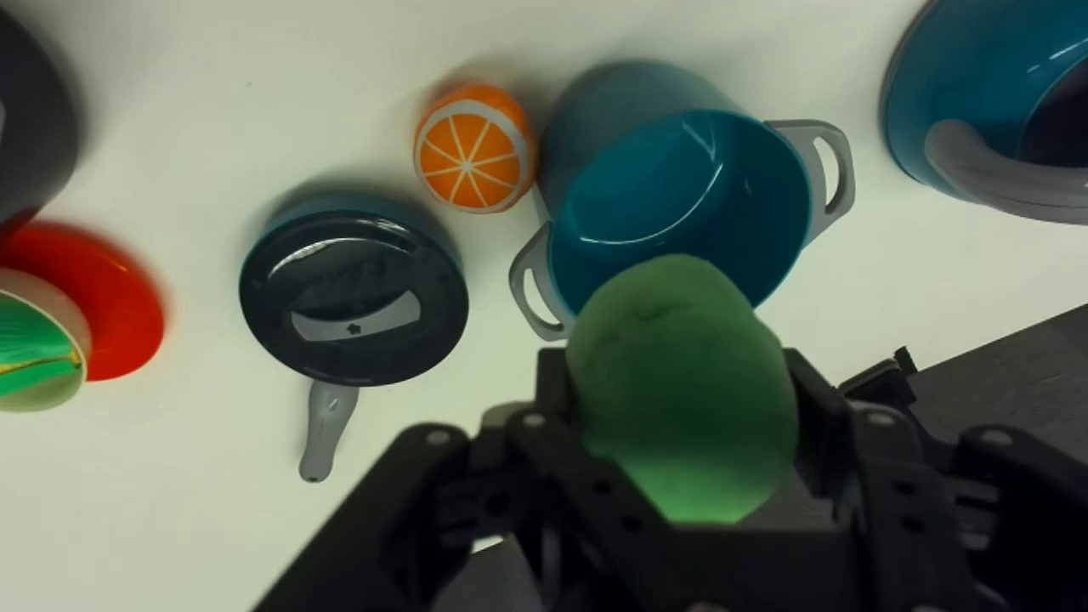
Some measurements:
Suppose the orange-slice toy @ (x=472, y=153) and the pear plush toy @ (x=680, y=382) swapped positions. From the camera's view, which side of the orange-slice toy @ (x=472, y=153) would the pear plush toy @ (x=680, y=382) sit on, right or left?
left

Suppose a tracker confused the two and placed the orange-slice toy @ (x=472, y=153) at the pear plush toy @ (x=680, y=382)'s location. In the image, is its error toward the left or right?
right

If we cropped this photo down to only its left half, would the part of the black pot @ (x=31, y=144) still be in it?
yes

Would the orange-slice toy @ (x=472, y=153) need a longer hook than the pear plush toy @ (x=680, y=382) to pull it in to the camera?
yes

